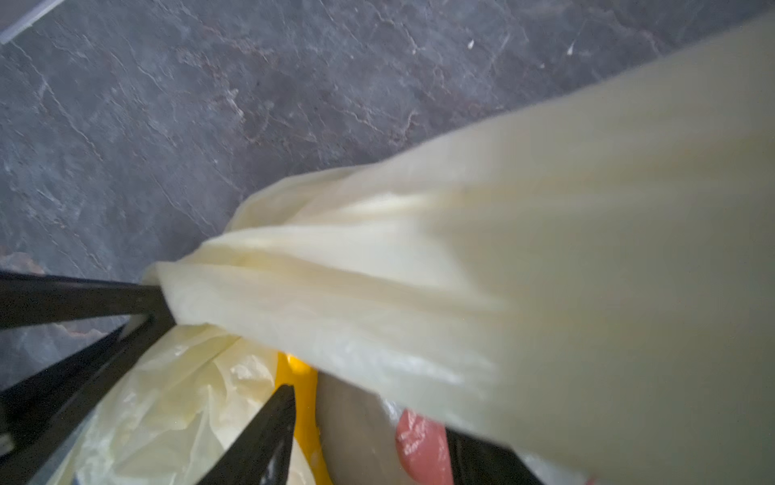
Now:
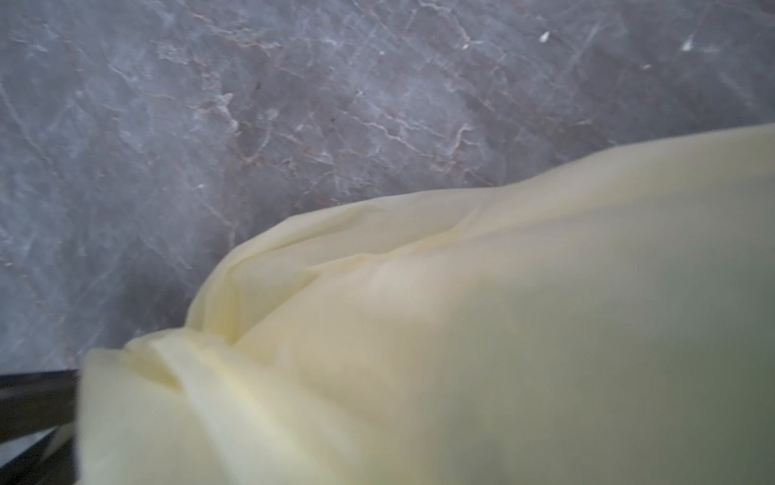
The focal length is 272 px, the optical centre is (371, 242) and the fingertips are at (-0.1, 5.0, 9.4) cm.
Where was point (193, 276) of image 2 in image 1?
[212, 229]
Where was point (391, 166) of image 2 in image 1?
[360, 142]
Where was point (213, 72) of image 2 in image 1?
[222, 72]
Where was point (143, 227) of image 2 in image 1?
[171, 194]
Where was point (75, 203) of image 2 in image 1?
[115, 177]
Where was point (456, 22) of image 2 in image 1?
[407, 33]
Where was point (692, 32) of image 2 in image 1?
[573, 41]
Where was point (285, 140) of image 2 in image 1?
[280, 124]
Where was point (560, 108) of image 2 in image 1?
[481, 97]
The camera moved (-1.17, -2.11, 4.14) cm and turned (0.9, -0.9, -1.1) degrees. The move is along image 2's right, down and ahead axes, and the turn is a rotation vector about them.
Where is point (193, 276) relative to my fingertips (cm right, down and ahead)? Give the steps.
Match in image 1: (212, 229)
Lens distortion: small, but non-square pixels can throw off triangulation
Depth by eye: about 12.6 cm
Right of the camera = (x - centre x) * depth / focal length = (193 - 371) * 12.6 / 272 = -8.2 cm
Down from the camera = (y - centre y) * depth / focal length = (276 - 242) * 12.6 / 272 = 1.6 cm
From the fingertips = (right, down, depth) - fingertips = (-8.2, 1.6, 12.6) - (-0.1, 5.0, 9.4) = (-8.1, -3.4, 3.2) cm
If I closed now, would that point be between the fingertips? no
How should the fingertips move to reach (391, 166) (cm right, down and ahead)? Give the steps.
Match in image 1: (360, 142)
Lens distortion: small
Without the rotation = (360, 142) rotated by (-0.9, 0.9, 1.1) degrees = (366, 147)
Disparity in x = 366 - 391 = -25 px
Pixels from centre = 366 - 371 = -5 px
Depth = (focal length * move right - pixels from centre * move ahead) / disparity = (272 * (-1.17) - (-5) * 4.14) / (-25) = (-318.24 - (-20.7)) / (-25) = -297.54 / (-25) = 11.9 cm
Right of the camera: about 0.9 cm
Down from the camera: about -3.1 cm
From the fingertips = (right, down, depth) - fingertips = (0.9, -3.1, 11.9) - (-0.1, 5.0, 9.4) = (1.0, -8.1, 2.5) cm
If I closed now, would that point be between the fingertips? no
